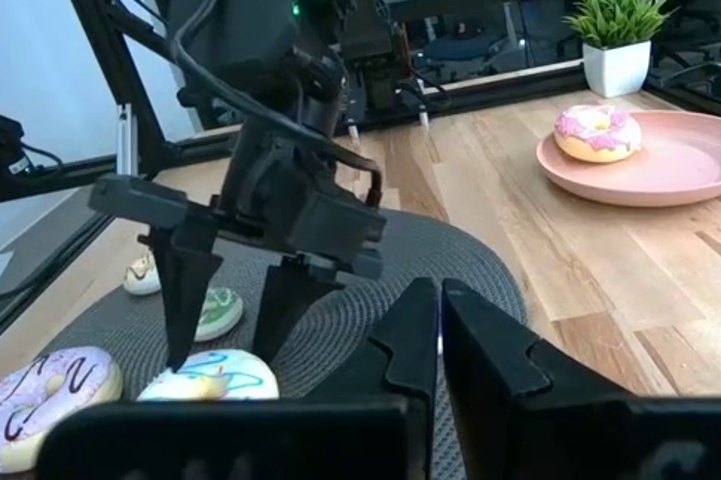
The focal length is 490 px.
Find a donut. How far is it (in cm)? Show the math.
Location: (598, 133)
Opposite edges: (555, 134), (641, 134)
Span in the image = 641 − 555 = 86 px
Physical span ≈ 8.3 cm
Depth = focal length × physical span / span in the image = 490 × 8.3 / 86 = 47.3 cm
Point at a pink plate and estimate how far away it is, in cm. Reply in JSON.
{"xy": [703, 153], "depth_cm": 46.9}
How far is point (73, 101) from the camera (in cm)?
272.2
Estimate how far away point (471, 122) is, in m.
0.69
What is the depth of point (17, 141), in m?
0.77
